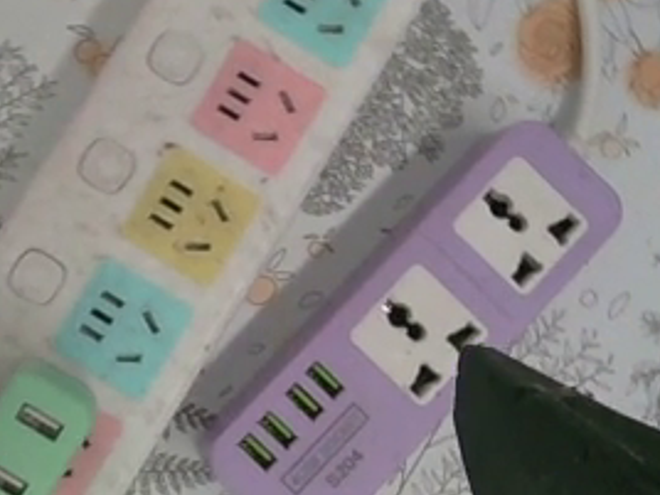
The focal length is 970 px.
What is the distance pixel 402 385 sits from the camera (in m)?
0.319

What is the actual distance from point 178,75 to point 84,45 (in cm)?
4.7

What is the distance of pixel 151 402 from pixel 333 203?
0.099m

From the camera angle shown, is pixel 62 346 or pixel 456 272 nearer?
pixel 62 346

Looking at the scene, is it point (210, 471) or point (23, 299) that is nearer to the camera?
point (23, 299)

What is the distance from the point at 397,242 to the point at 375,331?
1.22 inches

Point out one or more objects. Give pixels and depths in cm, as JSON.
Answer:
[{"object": "purple power strip", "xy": [414, 338], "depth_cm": 32.2}, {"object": "white power strip", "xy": [183, 153], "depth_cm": 30.8}, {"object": "green plug", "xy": [20, 444], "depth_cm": 24.7}]

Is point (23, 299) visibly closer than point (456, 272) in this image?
Yes

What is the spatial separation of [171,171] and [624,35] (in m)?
0.181

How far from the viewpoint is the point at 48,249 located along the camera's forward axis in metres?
0.296

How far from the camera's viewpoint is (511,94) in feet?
1.205

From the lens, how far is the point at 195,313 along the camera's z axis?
306mm

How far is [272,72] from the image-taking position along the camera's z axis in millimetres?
316

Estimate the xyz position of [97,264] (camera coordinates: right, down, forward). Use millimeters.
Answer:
(-73, 6, 299)

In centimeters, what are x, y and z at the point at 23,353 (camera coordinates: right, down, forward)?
(-9.6, 3.3, 29.2)

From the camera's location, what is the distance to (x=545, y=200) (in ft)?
1.097

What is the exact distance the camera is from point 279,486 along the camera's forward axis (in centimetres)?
30.8

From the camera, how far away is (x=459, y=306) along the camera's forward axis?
0.325 meters
